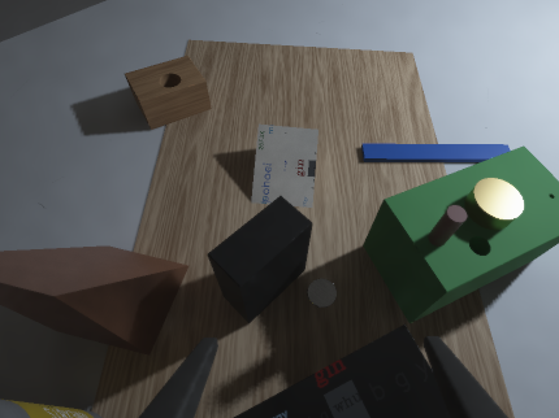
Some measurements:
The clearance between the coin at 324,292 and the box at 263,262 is 12 millimetres.
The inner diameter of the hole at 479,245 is 15 millimetres.
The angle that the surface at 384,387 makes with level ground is 12 deg.
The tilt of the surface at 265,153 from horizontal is 27 deg.
